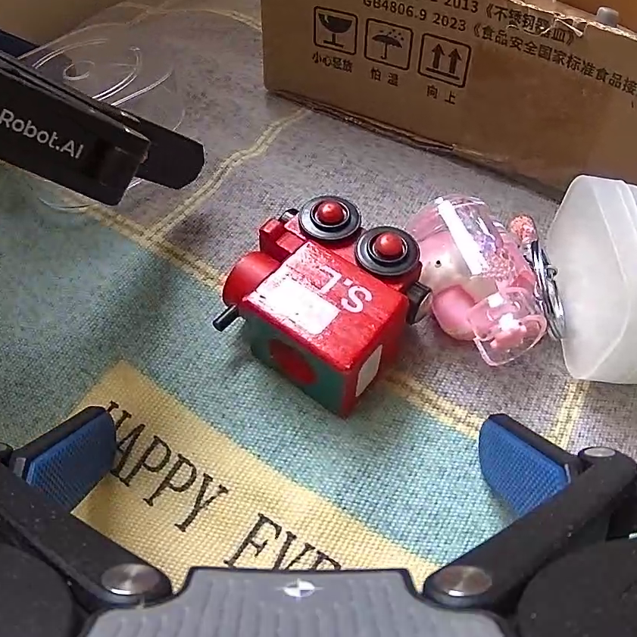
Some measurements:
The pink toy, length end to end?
5 centimetres
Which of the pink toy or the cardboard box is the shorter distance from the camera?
The pink toy
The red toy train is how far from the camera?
15 centimetres
